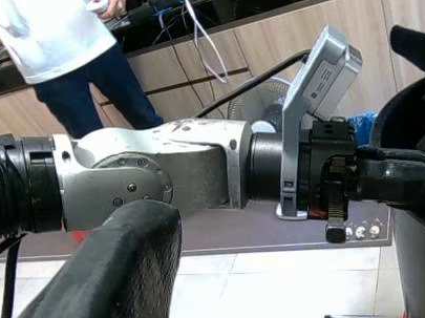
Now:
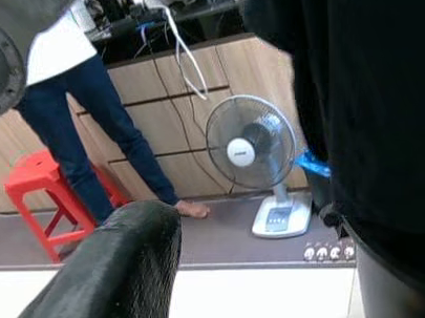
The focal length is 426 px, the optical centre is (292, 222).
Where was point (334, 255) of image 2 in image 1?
[359, 234]
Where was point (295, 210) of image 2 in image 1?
hidden
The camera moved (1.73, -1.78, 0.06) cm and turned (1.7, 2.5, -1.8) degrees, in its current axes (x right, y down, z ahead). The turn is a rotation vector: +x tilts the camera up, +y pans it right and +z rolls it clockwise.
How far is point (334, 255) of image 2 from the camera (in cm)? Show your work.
Same point in image 1: (359, 234)
Lens distortion: small
Without the rotation = (359, 234) rotated by (-1.7, -2.5, 1.8) degrees = (340, 248)
Shift in y = 248 - 255 = -7 px, too small to triangulate
Depth: about 117.5 cm
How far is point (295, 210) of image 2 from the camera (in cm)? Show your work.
Same point in image 1: hidden, so can't triangulate
Depth: about 133.5 cm
